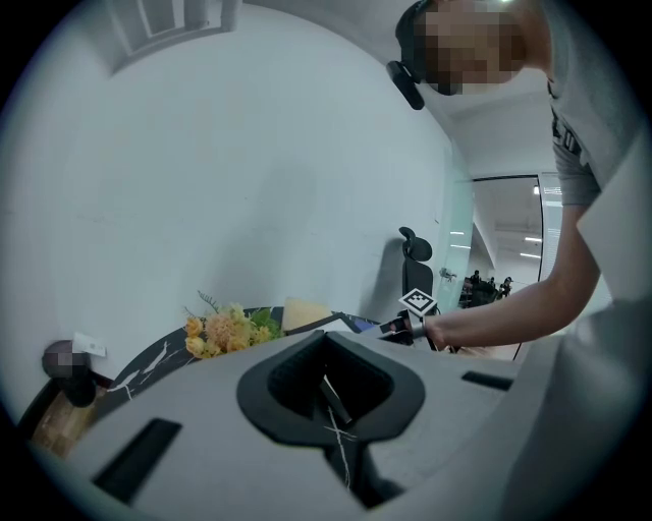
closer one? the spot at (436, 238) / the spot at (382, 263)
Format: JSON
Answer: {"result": "spot at (382, 263)"}
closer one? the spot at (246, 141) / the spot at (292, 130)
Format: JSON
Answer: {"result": "spot at (246, 141)"}
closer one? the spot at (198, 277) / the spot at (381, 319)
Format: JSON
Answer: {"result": "spot at (198, 277)"}
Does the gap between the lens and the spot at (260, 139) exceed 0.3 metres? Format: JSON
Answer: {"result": true}
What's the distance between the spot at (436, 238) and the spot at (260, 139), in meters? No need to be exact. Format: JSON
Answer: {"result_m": 1.40}
